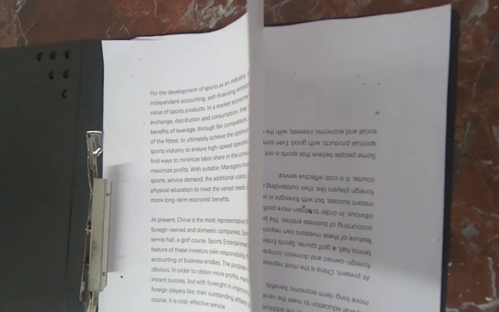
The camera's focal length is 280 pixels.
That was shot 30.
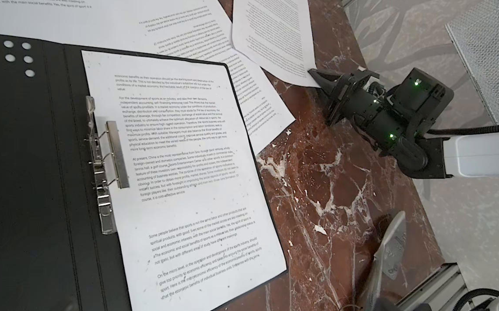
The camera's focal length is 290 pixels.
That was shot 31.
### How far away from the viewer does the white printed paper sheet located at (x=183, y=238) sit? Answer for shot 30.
It's about 18.1cm away.

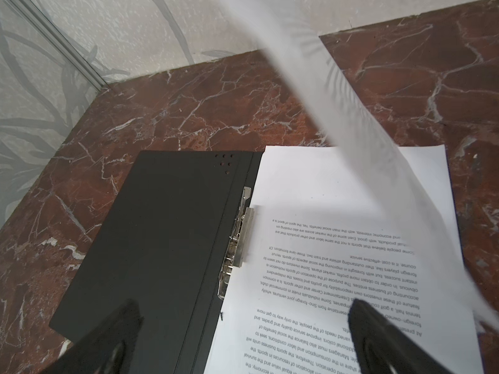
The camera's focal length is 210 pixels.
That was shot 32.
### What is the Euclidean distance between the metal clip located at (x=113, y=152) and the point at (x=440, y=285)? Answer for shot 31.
About 69.9cm apart.

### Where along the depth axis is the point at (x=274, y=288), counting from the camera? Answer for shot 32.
It's about 23.3cm away.

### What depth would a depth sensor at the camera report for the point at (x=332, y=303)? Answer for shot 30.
Roughly 15.3cm.

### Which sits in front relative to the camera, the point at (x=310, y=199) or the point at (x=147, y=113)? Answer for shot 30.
I'd say the point at (x=310, y=199).

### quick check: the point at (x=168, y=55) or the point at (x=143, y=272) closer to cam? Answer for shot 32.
The point at (x=143, y=272) is the nearer one.

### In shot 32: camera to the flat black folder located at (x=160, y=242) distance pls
31.3cm or so.

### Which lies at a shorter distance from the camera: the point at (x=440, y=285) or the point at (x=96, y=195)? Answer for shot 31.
The point at (x=96, y=195).

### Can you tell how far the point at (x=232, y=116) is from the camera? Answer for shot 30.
Around 18.5cm.

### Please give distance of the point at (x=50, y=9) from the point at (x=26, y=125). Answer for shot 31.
It comes to 13.8cm.

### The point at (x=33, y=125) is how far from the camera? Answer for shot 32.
Estimated at 58.9cm.

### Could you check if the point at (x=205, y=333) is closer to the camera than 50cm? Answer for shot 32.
yes

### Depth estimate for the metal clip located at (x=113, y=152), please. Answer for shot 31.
I'd say 28.4cm.

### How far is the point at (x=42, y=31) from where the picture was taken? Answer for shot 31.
About 29.6cm.

